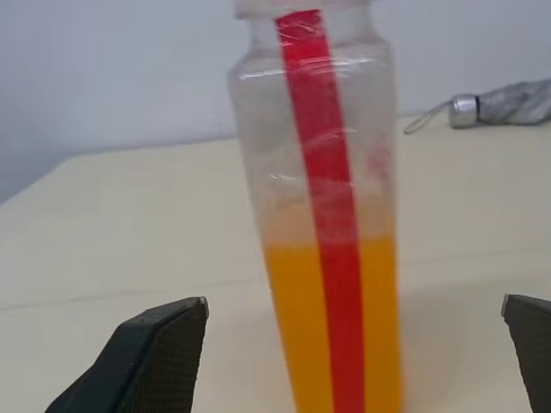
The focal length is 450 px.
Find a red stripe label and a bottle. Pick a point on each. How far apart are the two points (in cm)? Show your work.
Red stripe label: at (302, 31), depth ≈ 11.6 cm
Bottle: at (312, 85), depth ≈ 11.7 cm
Gap in the image plane ≈ 1.4 cm
Depth gap = 11.7 − 11.6 = 0.1 cm
Distance = √(gap in the image plane² + depth gap²) = √(1.4² + 0.1²) = 1.4 cm
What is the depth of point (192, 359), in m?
0.093
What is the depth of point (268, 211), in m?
0.133
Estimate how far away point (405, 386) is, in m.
0.196
